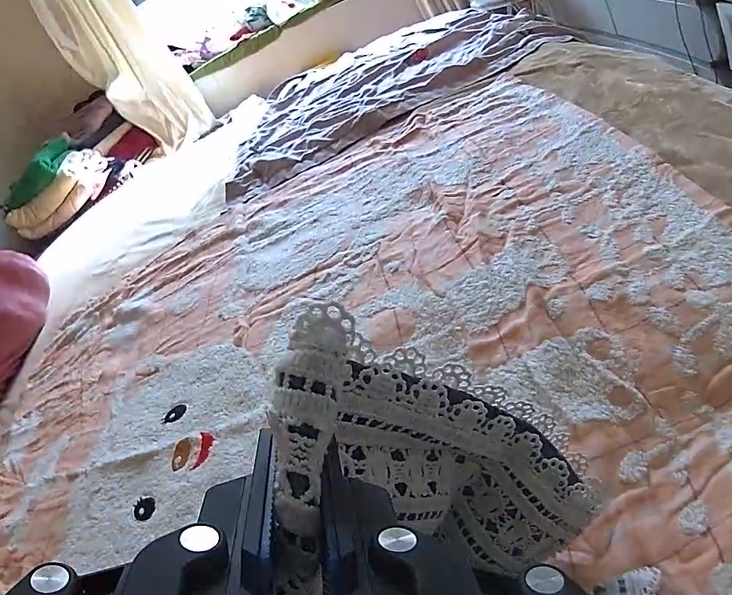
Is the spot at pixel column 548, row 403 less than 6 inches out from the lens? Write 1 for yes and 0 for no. 0
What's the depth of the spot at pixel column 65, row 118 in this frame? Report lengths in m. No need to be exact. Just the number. 2.37
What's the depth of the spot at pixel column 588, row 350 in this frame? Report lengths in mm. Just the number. 289
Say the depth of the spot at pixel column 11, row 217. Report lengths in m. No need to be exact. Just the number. 1.87
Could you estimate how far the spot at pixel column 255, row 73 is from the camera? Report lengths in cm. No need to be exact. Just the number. 260
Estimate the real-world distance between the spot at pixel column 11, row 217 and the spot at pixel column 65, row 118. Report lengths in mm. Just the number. 867
